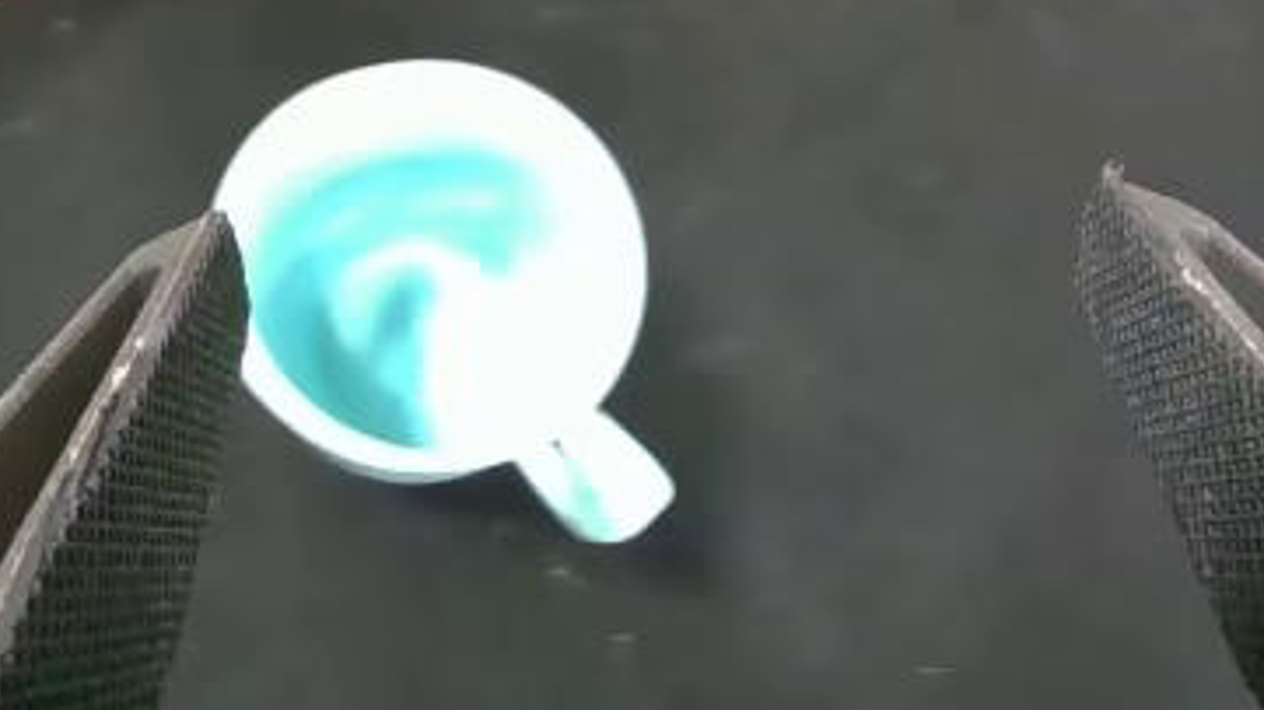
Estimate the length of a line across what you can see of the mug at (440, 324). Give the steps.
Real span ≈ 8.0 cm
Endpoints: (414, 60), (456, 478)
Apparent span = √((456 − 414)² + (478 − 60)²) = 420 px
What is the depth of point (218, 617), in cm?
27.3
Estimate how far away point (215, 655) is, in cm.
27.1
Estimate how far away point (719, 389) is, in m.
0.310
